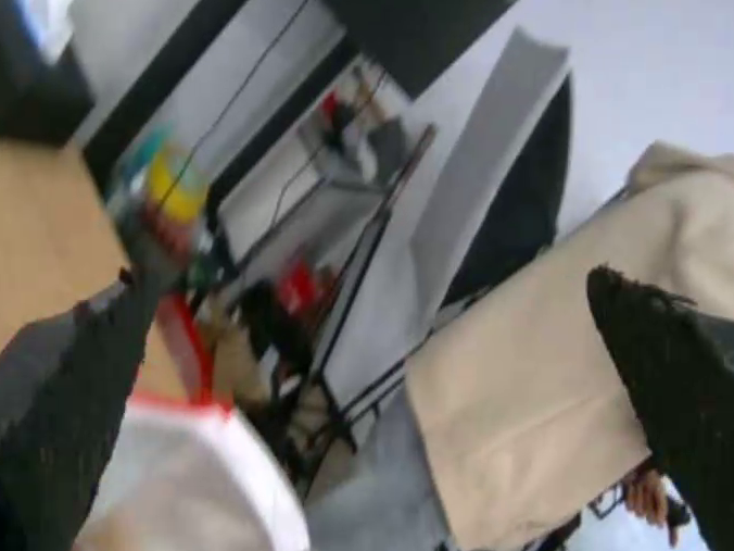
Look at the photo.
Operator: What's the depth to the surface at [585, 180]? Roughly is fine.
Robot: 2.4 metres.
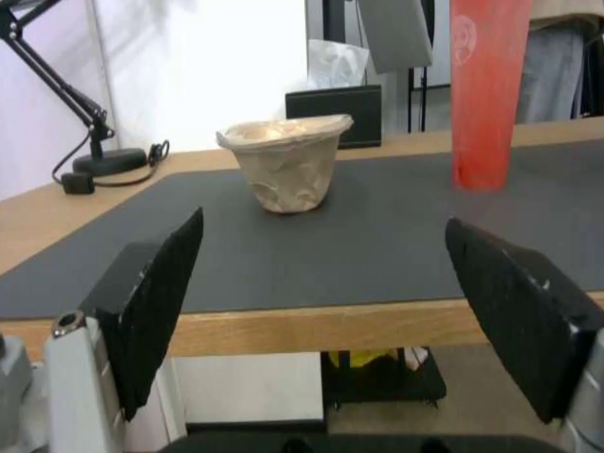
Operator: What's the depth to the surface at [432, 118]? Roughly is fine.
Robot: 2.8 metres.
